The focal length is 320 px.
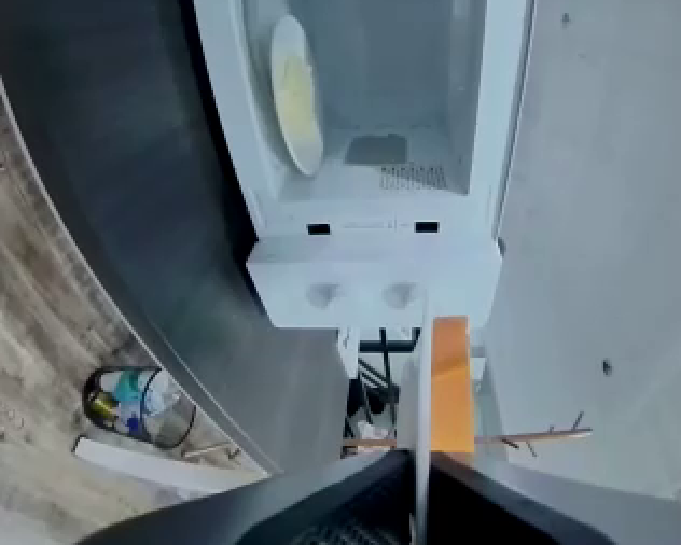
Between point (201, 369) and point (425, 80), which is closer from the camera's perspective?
point (201, 369)

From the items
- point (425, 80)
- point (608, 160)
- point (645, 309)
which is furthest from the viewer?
point (608, 160)

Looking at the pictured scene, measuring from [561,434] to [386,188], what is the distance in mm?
1402

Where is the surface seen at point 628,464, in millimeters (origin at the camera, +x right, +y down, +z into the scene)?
(3188, 2208, 2428)

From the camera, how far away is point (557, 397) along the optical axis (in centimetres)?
389.6

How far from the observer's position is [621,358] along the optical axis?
109.66 inches

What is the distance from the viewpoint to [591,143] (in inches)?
122.38

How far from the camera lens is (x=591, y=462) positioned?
114.97 inches

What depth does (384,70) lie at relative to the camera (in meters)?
0.418

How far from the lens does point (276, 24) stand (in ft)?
0.800

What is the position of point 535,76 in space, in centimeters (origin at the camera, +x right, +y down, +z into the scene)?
(275.2, -303.4, 394.2)

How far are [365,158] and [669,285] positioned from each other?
11.586ft

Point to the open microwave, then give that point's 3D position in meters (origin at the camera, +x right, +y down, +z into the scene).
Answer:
[371, 50], at (0.031, -0.304, 0.405)

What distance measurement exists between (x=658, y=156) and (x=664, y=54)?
99.3 cm

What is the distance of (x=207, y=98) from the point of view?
27.0 centimetres

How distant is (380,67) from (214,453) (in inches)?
62.36

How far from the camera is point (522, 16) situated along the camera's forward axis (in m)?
0.168

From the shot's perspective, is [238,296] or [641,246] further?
[641,246]
